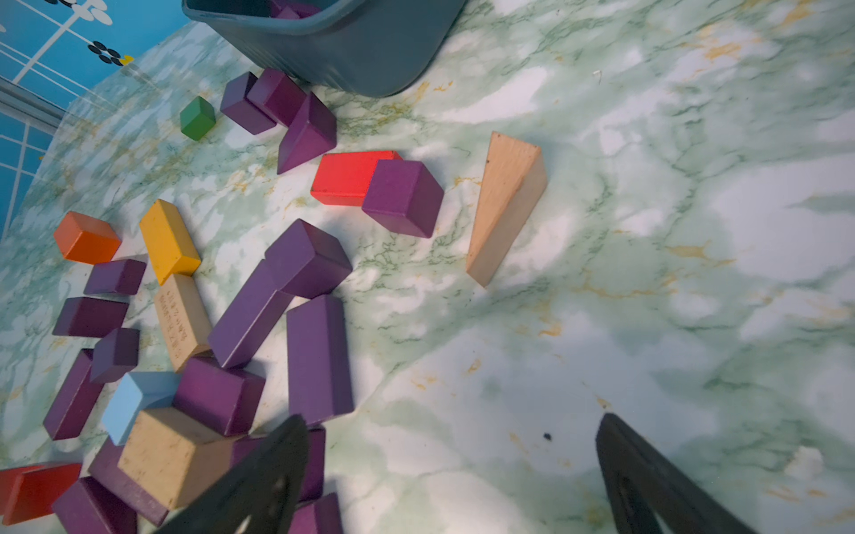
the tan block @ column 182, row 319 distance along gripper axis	10.4 cm
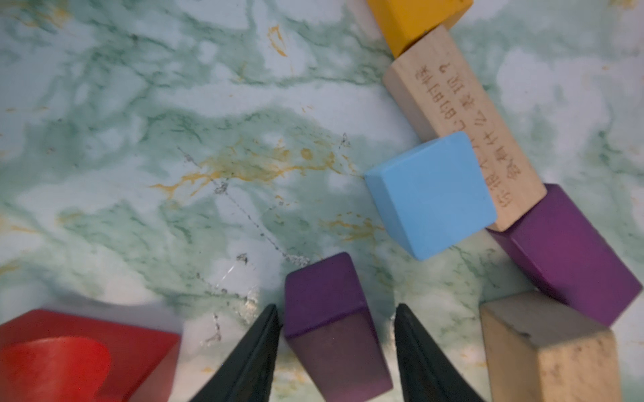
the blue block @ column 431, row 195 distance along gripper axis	0.8 cm
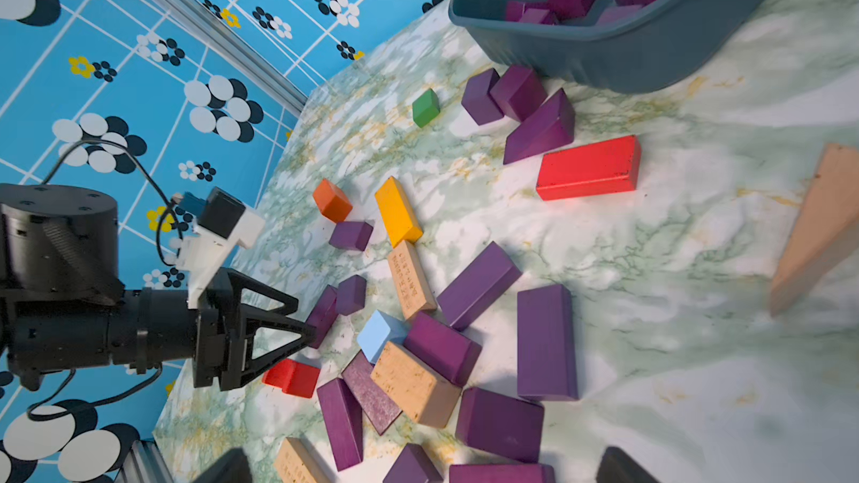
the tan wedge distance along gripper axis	6.7 cm
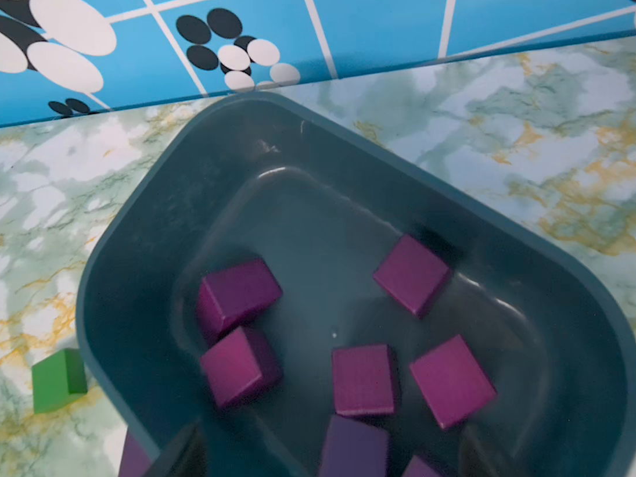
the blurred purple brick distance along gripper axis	4.9 cm
